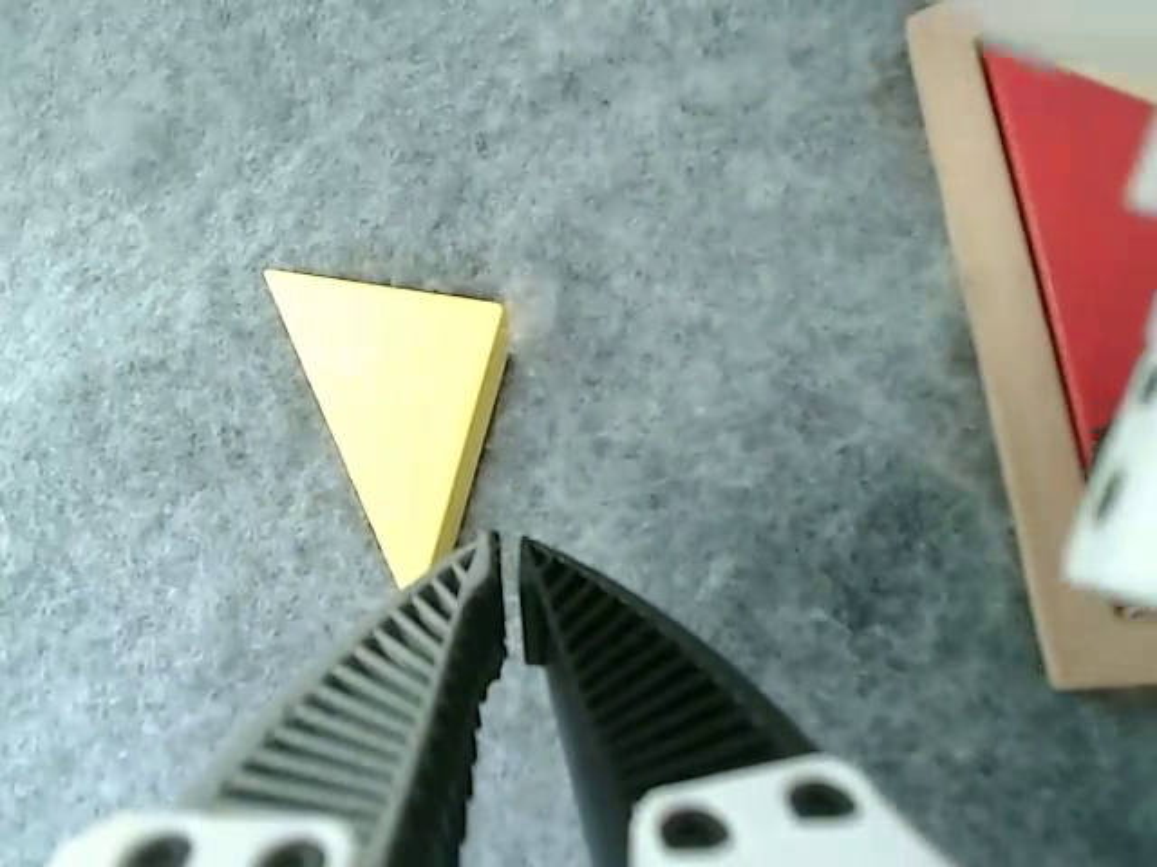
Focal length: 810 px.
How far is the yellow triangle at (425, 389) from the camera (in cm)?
18.4
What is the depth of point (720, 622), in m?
0.148
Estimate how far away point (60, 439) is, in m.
0.226
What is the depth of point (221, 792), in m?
0.078
